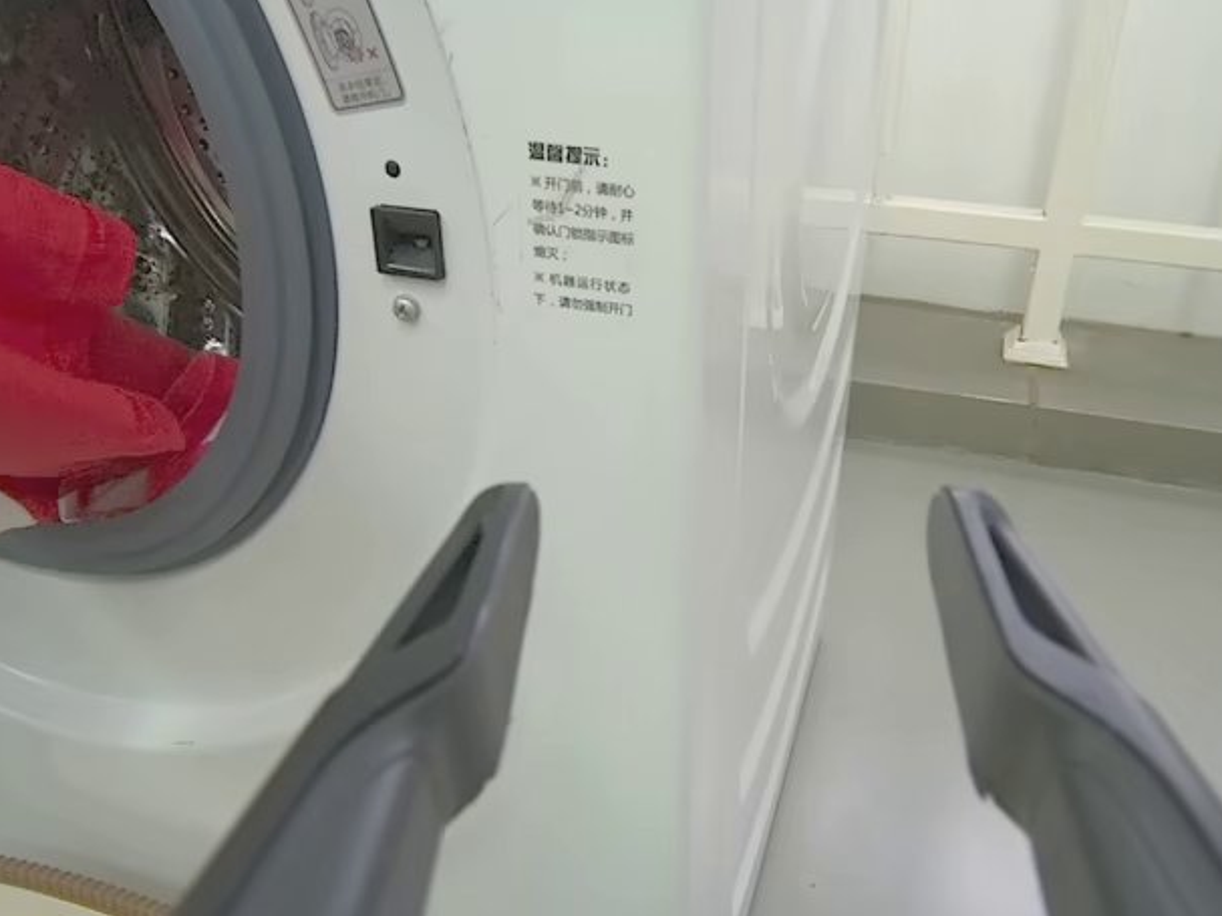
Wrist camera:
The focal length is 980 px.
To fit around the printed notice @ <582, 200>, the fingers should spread 3.2 cm.
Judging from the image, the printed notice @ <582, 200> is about 4.7 cm long.
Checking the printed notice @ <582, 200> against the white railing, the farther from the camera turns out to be the white railing.
